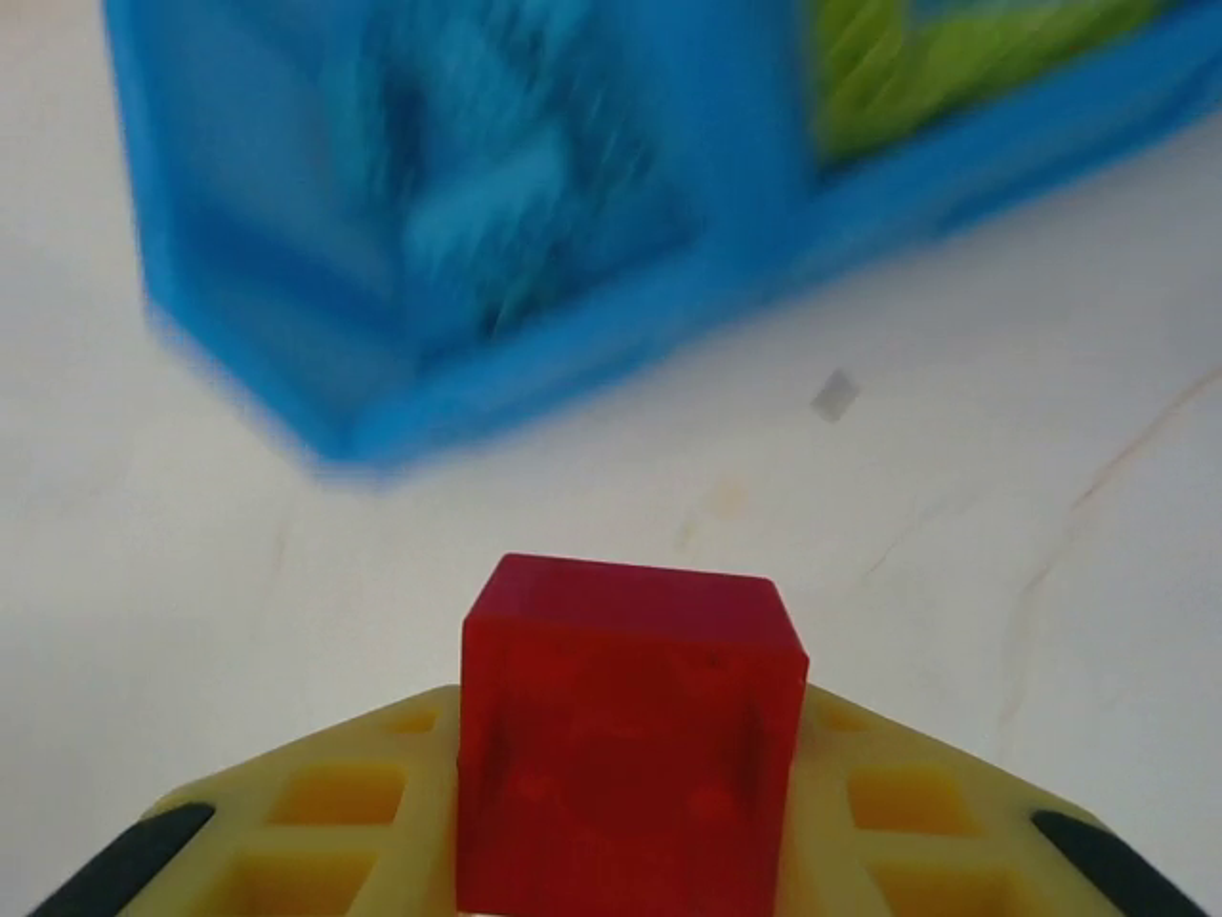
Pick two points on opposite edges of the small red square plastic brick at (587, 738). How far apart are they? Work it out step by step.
Real size ~ 2.9 cm
Endpoints: (463, 734), (793, 746)
Size in pixels = sqrt((793 - 463)**2 + (746 - 734)**2) = 330 px
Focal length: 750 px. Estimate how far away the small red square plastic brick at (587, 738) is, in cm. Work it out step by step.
Depth = focal length * real size / size in pixels = 750 * 2.9 / 330 = 6.6 cm
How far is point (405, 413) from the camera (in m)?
0.232
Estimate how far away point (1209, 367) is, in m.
0.210
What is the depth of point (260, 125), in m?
0.255
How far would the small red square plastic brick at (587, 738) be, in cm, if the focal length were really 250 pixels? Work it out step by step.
Depth = focal length * real size / size in pixels = 250 * 2.9 / 330 = 2.2 cm
